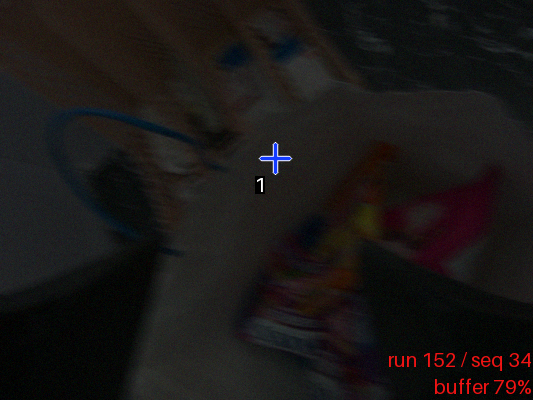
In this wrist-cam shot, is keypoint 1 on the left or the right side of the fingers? right
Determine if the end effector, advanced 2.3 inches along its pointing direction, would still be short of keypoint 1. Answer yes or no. yes
